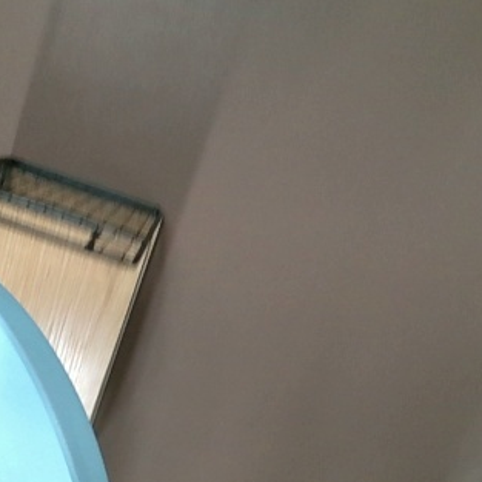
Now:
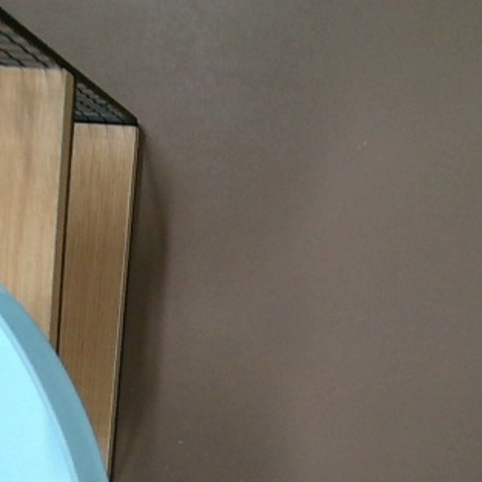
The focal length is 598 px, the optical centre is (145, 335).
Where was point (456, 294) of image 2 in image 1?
[346, 376]
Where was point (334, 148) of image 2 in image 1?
[295, 265]
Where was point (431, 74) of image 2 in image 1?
[371, 234]
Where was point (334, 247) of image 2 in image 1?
[278, 329]
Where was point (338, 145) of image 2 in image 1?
[298, 264]
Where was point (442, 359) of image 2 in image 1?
[327, 414]
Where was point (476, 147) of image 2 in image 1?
[385, 288]
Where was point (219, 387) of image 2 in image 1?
[176, 403]
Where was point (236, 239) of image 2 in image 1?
[213, 308]
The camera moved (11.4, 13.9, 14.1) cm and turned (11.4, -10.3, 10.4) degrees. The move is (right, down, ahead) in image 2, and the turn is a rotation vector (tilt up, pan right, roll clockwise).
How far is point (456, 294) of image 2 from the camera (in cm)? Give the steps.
Same point in image 1: (346, 376)
Lens distortion: small
Without the rotation = (346, 376) rotated by (-11.4, 10.3, -10.4) degrees = (499, 455)
Disparity in y = 455 − 294 = 161 px
Pixels from centre = 455 − 335 = 120 px
Depth = (focal length × move down − pixels from centre × move ahead) ÷ disparity = (598 × 13.9 − 120 × 14.1) ÷ 161 = (8312.2 − 1692) ÷ 161 = 6620.2 ÷ 161 = 41.1 cm
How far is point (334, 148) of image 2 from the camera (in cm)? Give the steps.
Same point in image 1: (295, 265)
Lens distortion: small
Without the rotation = (295, 265) rotated by (-11.4, 10.3, -10.4) degrees = (409, 346)
Disparity in y = 346 − 148 = 198 px
Pixels from centre = 346 − 335 = 11 px
Depth = (focal length × move down − pixels from centre × move ahead) ÷ disparity = (598 × 13.9 − 11 × 14.1) ÷ 198 = (8312.2 − 155.1) ÷ 198 = 8157.1 ÷ 198 = 41.2 cm
